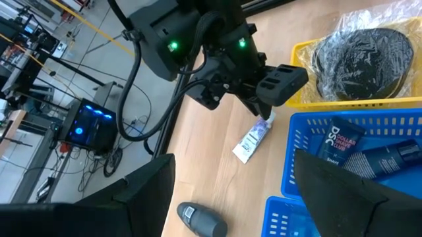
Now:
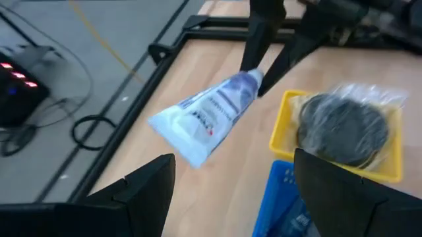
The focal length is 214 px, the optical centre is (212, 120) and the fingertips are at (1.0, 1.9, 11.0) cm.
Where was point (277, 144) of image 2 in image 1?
[296, 99]
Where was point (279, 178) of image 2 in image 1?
[302, 130]
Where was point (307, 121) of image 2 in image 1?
[322, 68]
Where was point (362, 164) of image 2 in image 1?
[391, 93]
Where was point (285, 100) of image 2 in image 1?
[294, 54]
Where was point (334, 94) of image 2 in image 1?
[340, 31]
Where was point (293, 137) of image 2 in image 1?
[313, 88]
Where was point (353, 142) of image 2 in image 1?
[374, 73]
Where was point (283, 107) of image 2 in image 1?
[294, 62]
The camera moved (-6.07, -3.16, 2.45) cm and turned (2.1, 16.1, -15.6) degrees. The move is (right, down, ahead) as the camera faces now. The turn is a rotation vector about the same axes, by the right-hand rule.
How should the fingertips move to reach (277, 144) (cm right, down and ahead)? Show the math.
Match in image 1: (296, 99)
Lens distortion: small
Without the rotation = (296, 99) rotated by (-2.1, -16.1, 15.6) degrees = (234, 122)
Disparity in x = 234 - 277 = -43 px
Pixels from centre = 234 - 212 = 22 px
Depth = (focal length · move right - pixels from centre · move ahead) / disparity = (214 · (-6.07) - 22 · 2.45) / (-43) = (-1298.98 - 53.9) / (-43) = -1352.88 / (-43) = 31.5 cm
Right of the camera = (x - centre x) · depth / focal length = (277 - 212) · 31.5 / 214 = 9.6 cm
Down from the camera = (y - centre y) · depth / focal length = (144 - 120) · 31.5 / 214 = 3.5 cm
From the fingertips = (right, down, depth) - fingertips = (9.6, 3.5, 31.5) - (1.0, 1.9, 11.0) = (8.6, 1.6, 20.5) cm
Between the fingers? no
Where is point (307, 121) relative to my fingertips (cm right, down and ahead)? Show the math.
Match in image 1: (322, 68)
Lens distortion: small
Without the rotation = (322, 68) rotated by (-2.1, -16.1, 15.6) degrees = (262, 101)
Disparity in x = 262 - 307 = -45 px
Pixels from centre = 262 - 212 = 50 px
Depth = (focal length · move right - pixels from centre · move ahead) / disparity = (214 · (-6.07) - 50 · 2.45) / (-45) = (-1298.98 - 122.5) / (-45) = -1421.48 / (-45) = 31.6 cm
Right of the camera = (x - centre x) · depth / focal length = (307 - 212) · 31.6 / 214 = 14.0 cm
Down from the camera = (y - centre y) · depth / focal length = (121 - 120) · 31.6 / 214 = 0.1 cm
From the fingertips = (right, down, depth) - fingertips = (14.0, 0.1, 31.6) - (1.0, 1.9, 11.0) = (13.0, -1.8, 20.6) cm
Between the fingers? no
